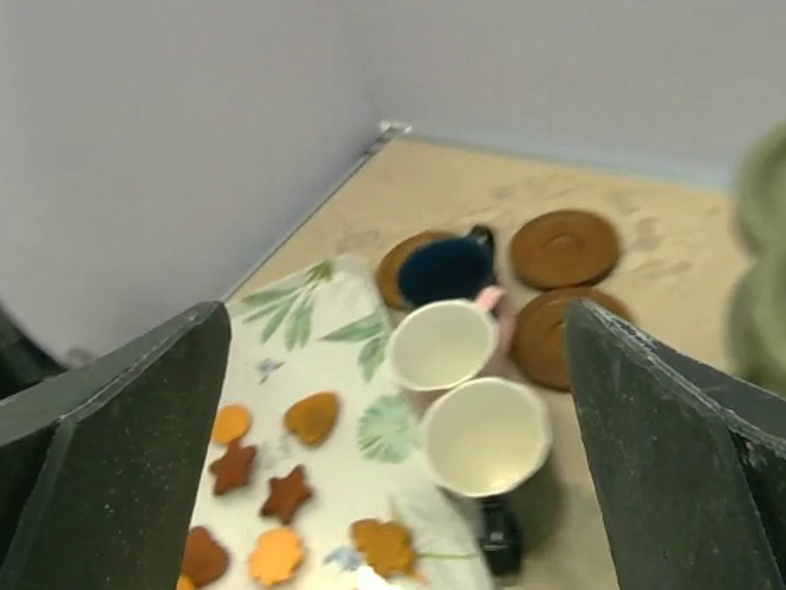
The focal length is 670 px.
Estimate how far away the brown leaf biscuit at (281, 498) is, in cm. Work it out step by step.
Actual size ≈ 4.3 cm
Edges: (268, 515), (303, 471)
Size in pixels = sqrt((303 - 268)^2 + (515 - 471)^2) = 56 px
Depth = focal length * actual size / size in pixels = 670 * 4.3 / 56 = 51.4 cm
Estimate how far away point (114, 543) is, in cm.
9.2
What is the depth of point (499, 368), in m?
0.48
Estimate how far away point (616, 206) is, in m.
0.69
